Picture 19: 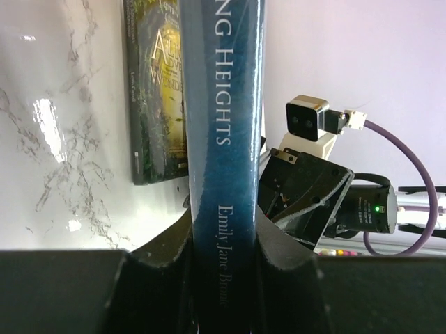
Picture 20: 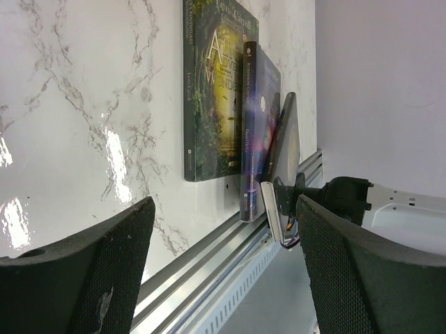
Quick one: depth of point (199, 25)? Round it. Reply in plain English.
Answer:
From the viewpoint of this photo, point (199, 25) is 11 inches away.
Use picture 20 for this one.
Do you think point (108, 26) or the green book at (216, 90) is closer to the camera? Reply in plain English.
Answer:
Of point (108, 26) and the green book at (216, 90), the one in front from the camera's view is point (108, 26).
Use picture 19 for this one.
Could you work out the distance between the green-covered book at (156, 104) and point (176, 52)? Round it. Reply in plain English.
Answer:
The distance from the green-covered book at (156, 104) to point (176, 52) is 3 inches.
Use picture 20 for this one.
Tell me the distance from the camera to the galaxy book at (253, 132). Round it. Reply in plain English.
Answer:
The scene depth at the galaxy book at (253, 132) is 13 inches.
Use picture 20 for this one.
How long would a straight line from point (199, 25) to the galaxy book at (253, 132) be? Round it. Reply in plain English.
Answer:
As the crow flies, point (199, 25) to the galaxy book at (253, 132) is 5 inches.
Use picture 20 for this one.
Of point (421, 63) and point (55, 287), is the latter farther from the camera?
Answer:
No
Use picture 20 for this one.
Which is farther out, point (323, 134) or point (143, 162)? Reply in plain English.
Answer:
Comparing point (143, 162) and point (323, 134), the more distant object is point (323, 134).
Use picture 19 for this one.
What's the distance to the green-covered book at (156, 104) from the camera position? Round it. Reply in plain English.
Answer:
The green-covered book at (156, 104) sits 11 inches from the camera.
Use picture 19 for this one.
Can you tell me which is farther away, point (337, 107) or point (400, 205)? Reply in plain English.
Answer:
Of point (337, 107) and point (400, 205), the camera is farther from point (337, 107).
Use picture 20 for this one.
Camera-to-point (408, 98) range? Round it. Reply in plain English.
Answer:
The distance between the camera and point (408, 98) comes out to 26 inches.
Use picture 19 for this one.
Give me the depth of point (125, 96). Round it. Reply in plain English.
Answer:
Seen from the camera, point (125, 96) lies at a depth of 11 inches.
